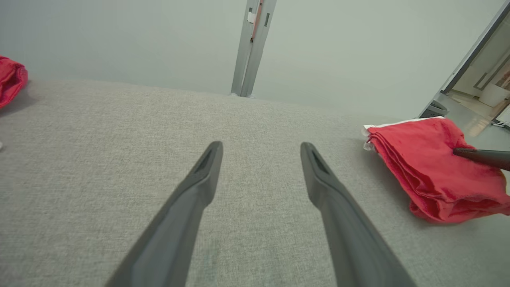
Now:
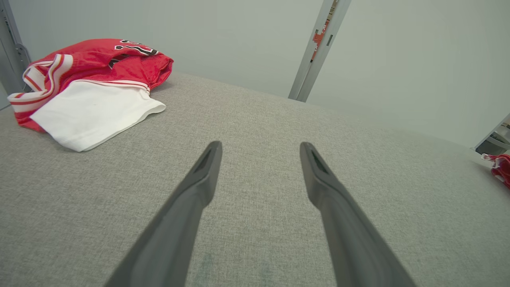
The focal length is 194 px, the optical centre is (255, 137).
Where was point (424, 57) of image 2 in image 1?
[366, 32]
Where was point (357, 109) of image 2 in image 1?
[307, 93]
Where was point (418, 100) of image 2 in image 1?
[365, 77]
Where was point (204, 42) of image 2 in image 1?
[111, 31]
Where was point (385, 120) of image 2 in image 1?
[336, 102]
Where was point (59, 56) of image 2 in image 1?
out of view
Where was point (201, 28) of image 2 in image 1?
[103, 14]
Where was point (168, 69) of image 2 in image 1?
[17, 79]
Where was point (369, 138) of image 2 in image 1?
[318, 135]
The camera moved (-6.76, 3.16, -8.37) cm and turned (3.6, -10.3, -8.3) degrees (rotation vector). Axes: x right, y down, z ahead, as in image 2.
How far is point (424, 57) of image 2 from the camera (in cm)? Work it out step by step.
In image 1: (366, 32)
Lens distortion: too large to triangulate
Estimated depth ≈ 66.5 cm
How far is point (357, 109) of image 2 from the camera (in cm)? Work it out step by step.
In image 1: (307, 93)
Lens distortion: small
With the camera's turn undone = (307, 93) rotated by (-3.6, 10.3, 8.3) degrees = (351, 114)
Shift in x = 351 - 357 = -6 px, too small to triangulate
Estimated depth ≈ 78.7 cm
